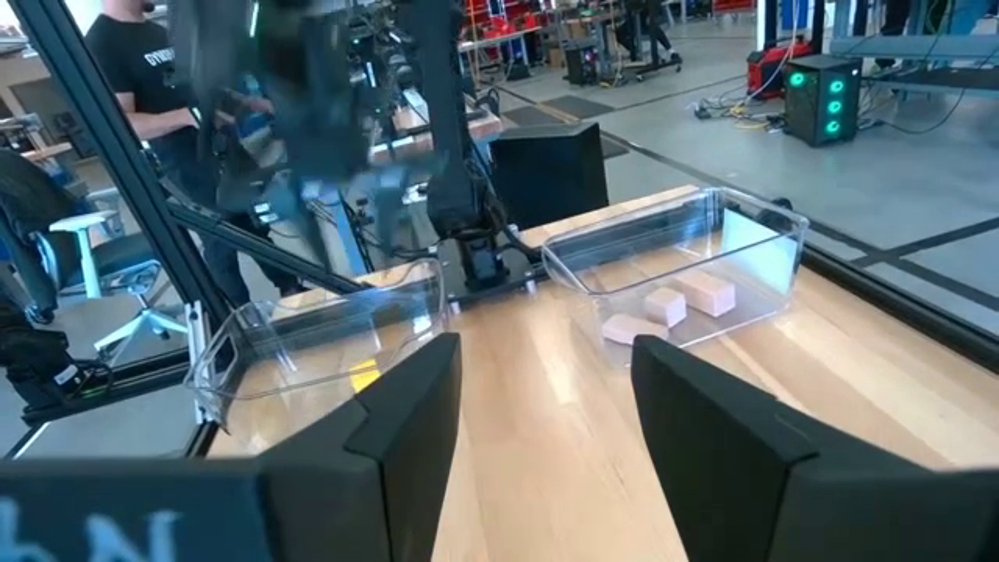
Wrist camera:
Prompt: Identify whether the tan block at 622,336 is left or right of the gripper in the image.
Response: right

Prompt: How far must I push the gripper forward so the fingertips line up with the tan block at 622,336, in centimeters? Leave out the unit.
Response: 37.9

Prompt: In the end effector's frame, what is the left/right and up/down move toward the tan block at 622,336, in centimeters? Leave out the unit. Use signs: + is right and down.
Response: [12.0, 19.0]

